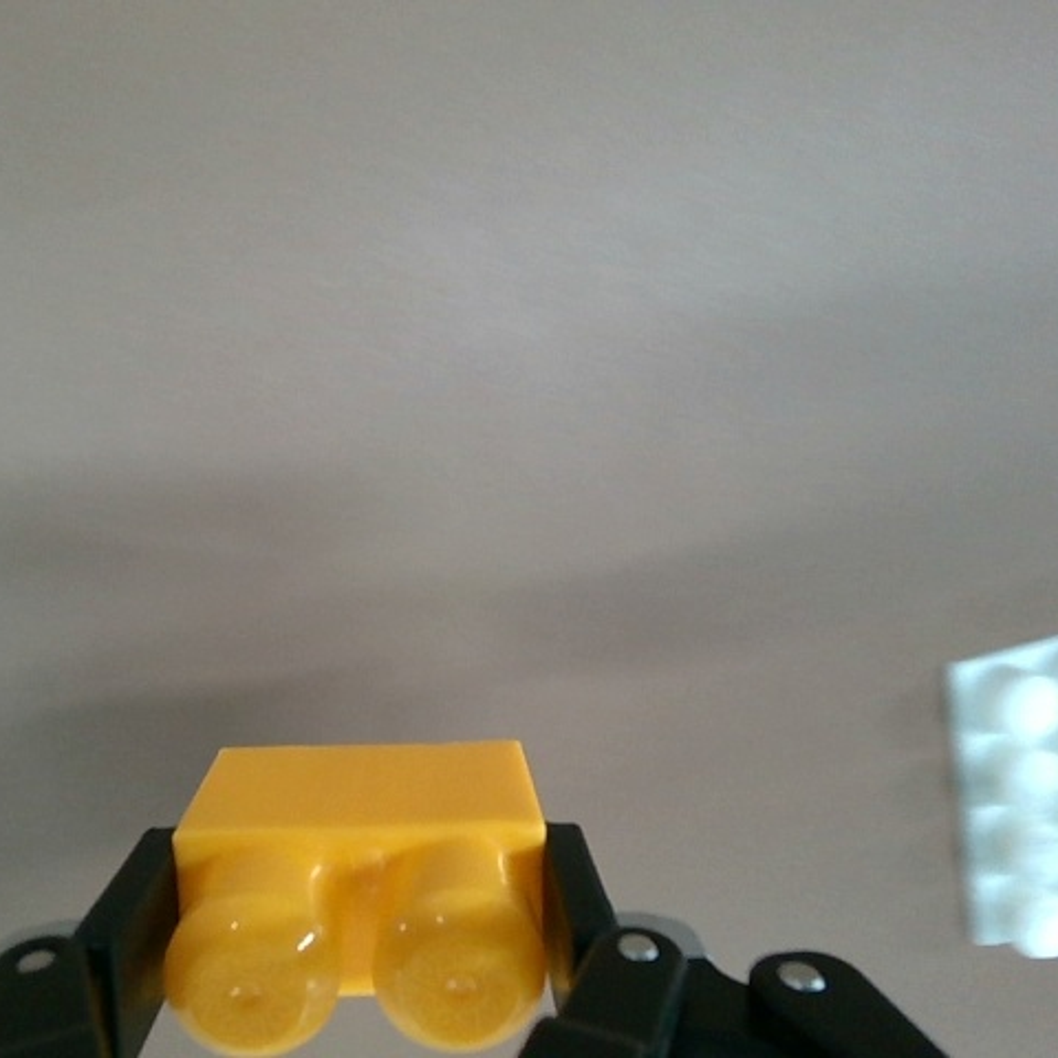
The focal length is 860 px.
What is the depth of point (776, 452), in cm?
31.5
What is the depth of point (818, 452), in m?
0.317
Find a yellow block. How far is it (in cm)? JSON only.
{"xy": [340, 869], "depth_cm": 14.1}
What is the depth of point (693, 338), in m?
0.304
